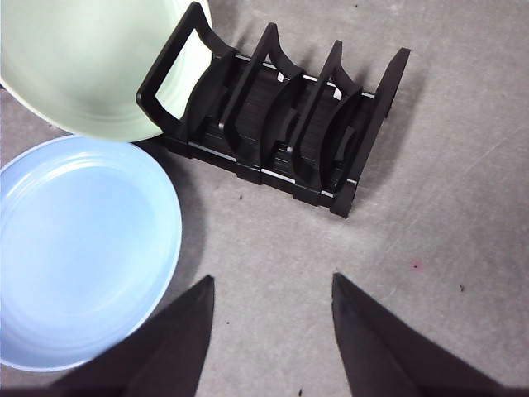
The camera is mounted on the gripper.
> Can you confirm the jaws are lined up with the black rack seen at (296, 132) to within 5.1 centimeters? Write 1 for yes and 0 for no.
1
> The gripper must shift which way to line up with the blue plate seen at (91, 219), left or right?
left
> Along the approach direction, how far must the gripper still advance to reach the black rack (cm)? Round it. Just the number.
16
> So how far away from us is the blue plate in this picture (cm)? Round it. Just the number.
34
